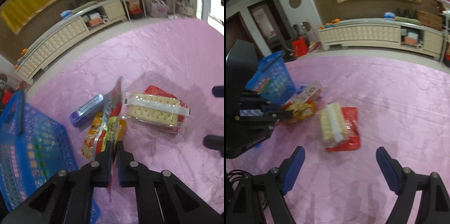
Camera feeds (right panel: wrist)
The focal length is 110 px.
**Question:** Say the depth of the pouch seen at <308, 92>. Answer in metres. Return JSON.
**Answer:** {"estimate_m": 0.198}

**Question:** Length of the straight line joining the cream cabinet seen at <361, 34> and the pouch seen at <308, 92> (metres)? Return JSON.
**Answer:** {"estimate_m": 1.295}

**Question:** So how far is the surface at <337, 80> from the surface at <340, 49> (metres)? Return JSON.
**Answer:** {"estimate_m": 1.322}

**Question:** More than 0.04 metres between the camera and the surface at <249, 120>? Return JSON.
**Answer:** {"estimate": true}

**Question:** Where along the depth axis is the cream cabinet seen at <361, 34>, counting from the camera (metres)? Return JSON.
**Answer:** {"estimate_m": 1.062}

**Question:** Find which of the surface at <331, 131> and the surface at <319, 108> lies farther from the camera. Return JSON.
**Answer:** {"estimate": "surface at <319, 108>"}

**Question:** So how far away from us is the surface at <390, 117> in this picture (metres)? Return JSON.
**Answer:** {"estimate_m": 0.172}

**Question:** I need to know which is nearer the camera, the surface at <340, 49> or the surface at <337, 80>. Return JSON.
**Answer:** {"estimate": "surface at <337, 80>"}

